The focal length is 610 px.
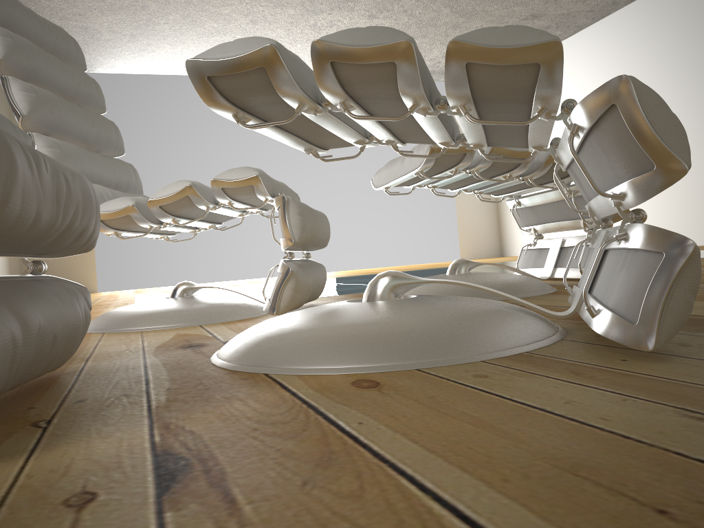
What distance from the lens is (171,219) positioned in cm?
158

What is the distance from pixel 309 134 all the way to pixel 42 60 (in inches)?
42.1

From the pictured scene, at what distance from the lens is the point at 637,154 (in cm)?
65

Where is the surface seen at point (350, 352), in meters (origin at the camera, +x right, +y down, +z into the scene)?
(0.00, 0.13, 0.74)

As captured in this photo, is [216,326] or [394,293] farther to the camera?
[216,326]

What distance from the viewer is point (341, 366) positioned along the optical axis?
0.72 m

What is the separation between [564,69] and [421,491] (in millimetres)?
7437

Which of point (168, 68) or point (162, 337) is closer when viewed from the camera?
point (162, 337)

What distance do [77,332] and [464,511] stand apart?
0.65 meters

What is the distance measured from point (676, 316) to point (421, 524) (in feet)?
1.46

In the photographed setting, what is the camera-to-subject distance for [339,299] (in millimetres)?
2098

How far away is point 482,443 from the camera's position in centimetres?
42

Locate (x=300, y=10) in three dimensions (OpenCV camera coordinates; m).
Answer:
(-0.48, -2.16, 5.59)

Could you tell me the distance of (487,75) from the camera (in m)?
0.69

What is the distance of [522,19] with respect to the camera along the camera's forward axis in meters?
6.27

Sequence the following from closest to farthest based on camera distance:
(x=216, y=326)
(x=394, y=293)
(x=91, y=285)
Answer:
(x=394, y=293)
(x=216, y=326)
(x=91, y=285)

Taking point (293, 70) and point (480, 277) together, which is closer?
point (293, 70)

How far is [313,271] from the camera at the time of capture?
172 centimetres

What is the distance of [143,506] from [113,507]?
0.06ft

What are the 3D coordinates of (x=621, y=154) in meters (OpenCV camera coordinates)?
(0.30, -0.10, 0.67)

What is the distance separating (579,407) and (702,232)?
19.1ft

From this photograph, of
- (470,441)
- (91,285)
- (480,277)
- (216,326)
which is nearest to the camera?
(470,441)

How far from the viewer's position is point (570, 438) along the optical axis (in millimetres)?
410
